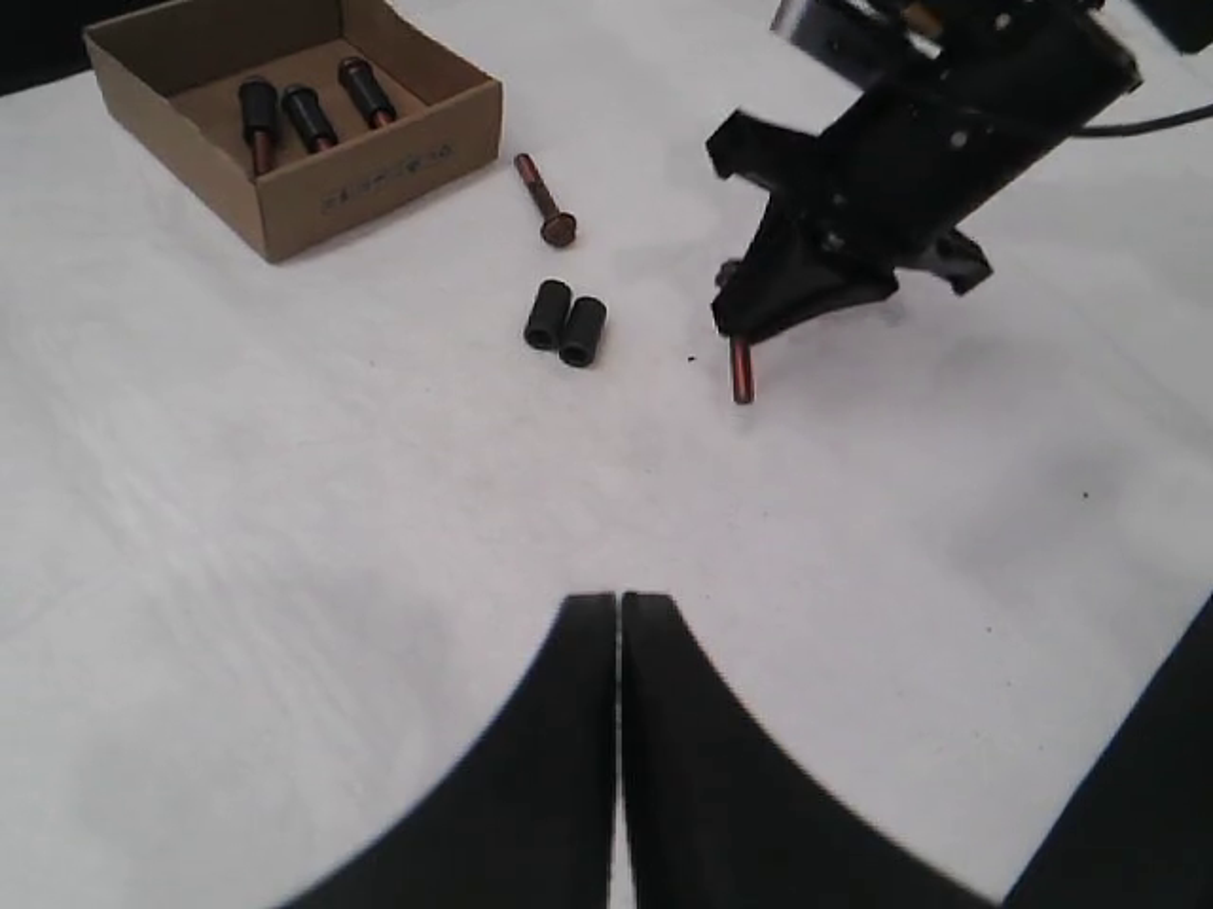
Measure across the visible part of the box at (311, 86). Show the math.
Physical size ≈ 16.2 cm
Opposite edges: (157, 156), (425, 36)
Size in pixels = √((425 − 157)² + (156 − 36)²) = 294 px
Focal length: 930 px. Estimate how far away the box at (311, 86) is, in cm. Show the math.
Depth = focal length × physical size ÷ size in pixels = 930 × 16.2 ÷ 294 = 51.2 cm
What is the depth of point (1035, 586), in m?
0.43
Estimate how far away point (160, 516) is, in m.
0.38
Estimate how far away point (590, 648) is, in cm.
9.9
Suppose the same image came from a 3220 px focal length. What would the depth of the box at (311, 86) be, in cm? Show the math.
Depth = focal length × physical size ÷ size in pixels = 3220 × 16.2 ÷ 294 = 177.4 cm
